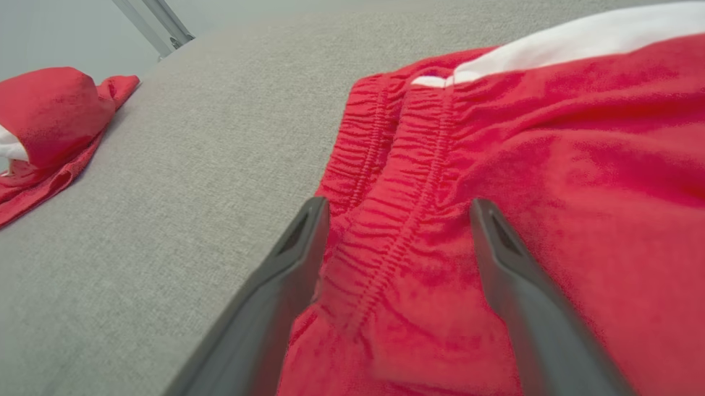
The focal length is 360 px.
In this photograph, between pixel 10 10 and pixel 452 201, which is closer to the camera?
pixel 452 201

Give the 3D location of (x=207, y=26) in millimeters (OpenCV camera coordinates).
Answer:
(-383, -456, 957)

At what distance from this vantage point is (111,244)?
0.822 ft

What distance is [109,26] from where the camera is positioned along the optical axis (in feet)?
2.848

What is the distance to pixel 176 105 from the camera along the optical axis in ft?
1.148

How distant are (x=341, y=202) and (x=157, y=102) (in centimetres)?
32.7

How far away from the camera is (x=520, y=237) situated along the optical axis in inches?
3.62

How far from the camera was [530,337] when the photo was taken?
0.066 meters

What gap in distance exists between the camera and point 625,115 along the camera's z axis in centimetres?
8.6

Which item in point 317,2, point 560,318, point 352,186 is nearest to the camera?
point 560,318

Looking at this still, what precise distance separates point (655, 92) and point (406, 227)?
76 mm

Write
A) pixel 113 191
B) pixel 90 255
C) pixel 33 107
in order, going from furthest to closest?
pixel 33 107 → pixel 113 191 → pixel 90 255

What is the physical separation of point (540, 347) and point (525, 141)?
0.055m

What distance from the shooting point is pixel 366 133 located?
0.145m

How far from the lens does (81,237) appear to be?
0.276m

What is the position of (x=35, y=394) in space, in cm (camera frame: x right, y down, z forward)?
(-17.4, 10.8, 21.0)

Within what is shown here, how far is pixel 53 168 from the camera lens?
365 millimetres

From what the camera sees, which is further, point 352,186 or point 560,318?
point 352,186

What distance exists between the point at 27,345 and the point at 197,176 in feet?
0.479

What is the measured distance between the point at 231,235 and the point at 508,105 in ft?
0.506

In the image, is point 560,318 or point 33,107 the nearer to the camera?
point 560,318

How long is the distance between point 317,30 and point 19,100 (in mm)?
279

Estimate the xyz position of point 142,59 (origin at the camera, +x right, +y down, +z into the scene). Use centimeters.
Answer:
(-53.2, -35.4, 93.6)
